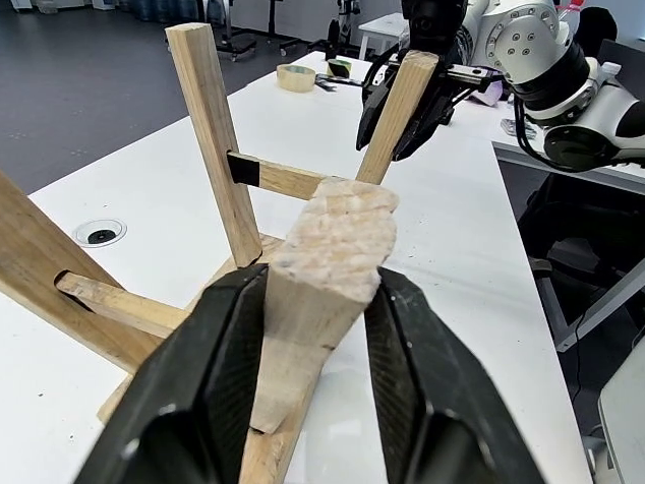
[request] Please tell me the depth of the tape roll seen at x=295, y=75 as seen from the camera. Measure in m.
[reply] ~0.941m
[request] depth from camera for point x=376, y=301
Measure in m.
[reply] ~0.081m
[request] delta depth point x=292, y=89 vs point x=537, y=72? Measure in m.
[reply] ~0.674m
[request] Which is more close to camera, point x=320, y=284 or point x=576, y=144?
[reply] point x=320, y=284
[request] Camera-wise, point x=480, y=250 or point x=333, y=405, which is closer?
[reply] point x=333, y=405
[request] What's the spatial distance between point x=320, y=284 and the tape roll seen at x=295, y=75? Measure in m.
[reply] ~1.003m
